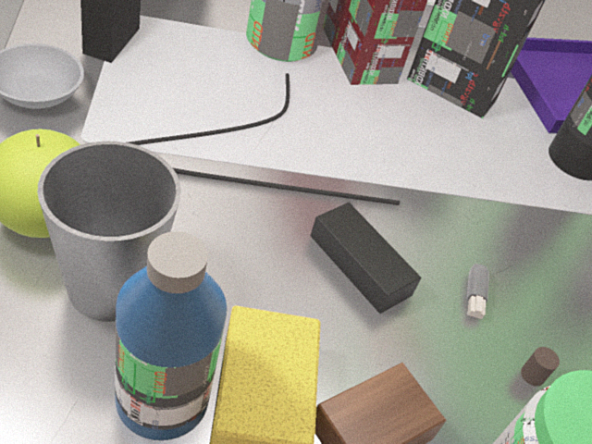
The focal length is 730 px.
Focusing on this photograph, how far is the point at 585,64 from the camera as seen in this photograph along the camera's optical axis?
85.1 cm

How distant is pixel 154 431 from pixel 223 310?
4.06 inches

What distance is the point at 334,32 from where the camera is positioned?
0.769m

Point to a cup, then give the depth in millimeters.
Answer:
(105,207), 509 millimeters

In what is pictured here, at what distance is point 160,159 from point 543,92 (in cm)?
49.1

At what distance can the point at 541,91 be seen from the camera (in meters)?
0.795

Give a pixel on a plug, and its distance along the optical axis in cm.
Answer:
(477, 290), 57.0 cm

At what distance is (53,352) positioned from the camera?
48.1 centimetres

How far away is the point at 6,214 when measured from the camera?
49.9cm

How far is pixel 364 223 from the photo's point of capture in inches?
22.81

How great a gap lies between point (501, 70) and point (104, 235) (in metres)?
0.412

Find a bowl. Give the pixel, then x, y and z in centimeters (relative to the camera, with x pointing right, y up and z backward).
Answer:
[34, 75], at (-23.5, 13.2, -65.5)

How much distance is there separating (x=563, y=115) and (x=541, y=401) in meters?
0.490

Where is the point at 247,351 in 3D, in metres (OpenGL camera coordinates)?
(-0.031, -0.083, -0.466)

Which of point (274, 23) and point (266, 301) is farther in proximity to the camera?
point (274, 23)

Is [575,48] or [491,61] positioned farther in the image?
[575,48]

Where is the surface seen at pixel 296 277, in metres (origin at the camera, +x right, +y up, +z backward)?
(0.000, -0.043, -0.561)

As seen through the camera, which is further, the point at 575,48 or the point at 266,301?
the point at 575,48

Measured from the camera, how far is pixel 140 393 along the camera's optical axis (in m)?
0.416

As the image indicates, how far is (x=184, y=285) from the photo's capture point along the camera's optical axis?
14.29 inches

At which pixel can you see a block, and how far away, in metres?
(380,412), 0.462 metres
